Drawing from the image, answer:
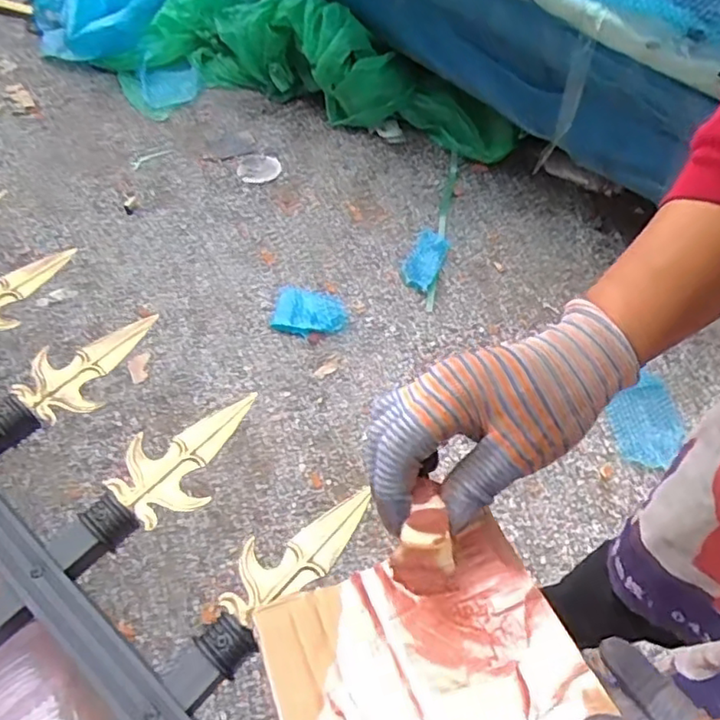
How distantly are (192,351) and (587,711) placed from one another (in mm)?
1116

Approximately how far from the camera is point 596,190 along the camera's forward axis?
5.216 ft

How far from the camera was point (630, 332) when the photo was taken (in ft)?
1.01

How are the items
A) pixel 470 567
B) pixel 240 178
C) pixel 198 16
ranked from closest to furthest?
pixel 470 567
pixel 240 178
pixel 198 16

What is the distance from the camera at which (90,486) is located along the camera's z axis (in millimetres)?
1127

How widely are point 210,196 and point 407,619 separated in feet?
4.59

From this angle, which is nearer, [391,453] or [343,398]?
[391,453]

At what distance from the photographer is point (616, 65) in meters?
1.14

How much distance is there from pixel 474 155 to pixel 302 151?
473 mm

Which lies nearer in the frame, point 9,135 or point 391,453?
point 391,453

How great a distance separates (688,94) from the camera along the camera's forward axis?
3.809 feet

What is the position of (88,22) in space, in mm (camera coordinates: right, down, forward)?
(-748, -930, 1692)

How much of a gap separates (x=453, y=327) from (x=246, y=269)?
500 mm

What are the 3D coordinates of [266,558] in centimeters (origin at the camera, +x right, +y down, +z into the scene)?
(-16.3, 34.6, 107.3)

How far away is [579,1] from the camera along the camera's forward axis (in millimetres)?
1145

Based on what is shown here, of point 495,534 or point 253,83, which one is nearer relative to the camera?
point 495,534

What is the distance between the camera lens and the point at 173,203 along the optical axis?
1536 millimetres

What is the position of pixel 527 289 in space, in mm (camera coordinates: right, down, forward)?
(392, -166, 1437)

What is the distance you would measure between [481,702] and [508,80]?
1.36 meters

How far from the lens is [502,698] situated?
1.022 ft

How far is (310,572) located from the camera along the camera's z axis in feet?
1.52

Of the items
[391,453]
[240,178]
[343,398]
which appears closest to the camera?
[391,453]

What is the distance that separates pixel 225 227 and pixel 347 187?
0.34 meters
